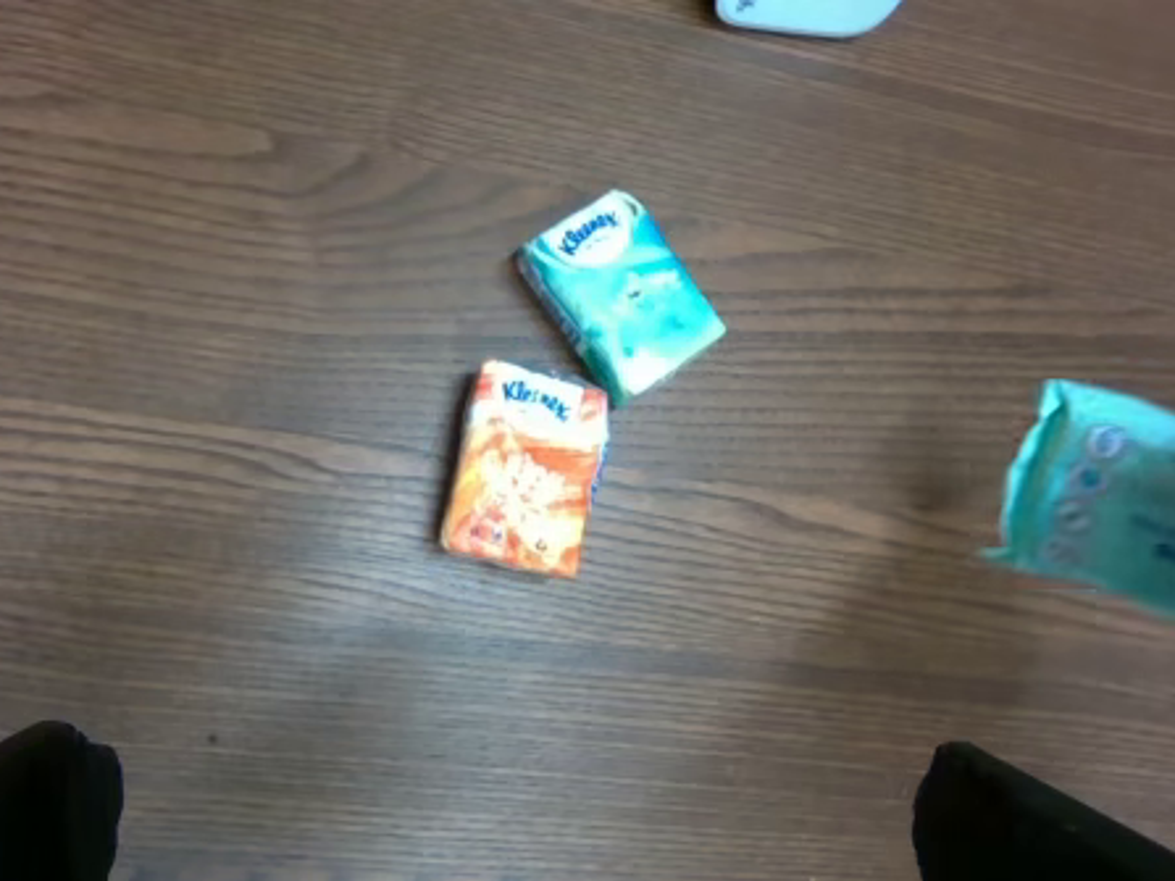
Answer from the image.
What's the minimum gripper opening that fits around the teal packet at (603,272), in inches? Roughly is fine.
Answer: 2 inches.
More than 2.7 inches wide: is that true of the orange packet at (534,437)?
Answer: Nope.
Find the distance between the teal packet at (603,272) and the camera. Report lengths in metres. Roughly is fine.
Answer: 0.34 metres.
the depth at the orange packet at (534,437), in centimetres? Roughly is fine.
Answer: 32 centimetres.
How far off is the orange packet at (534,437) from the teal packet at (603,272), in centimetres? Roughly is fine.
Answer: 7 centimetres.
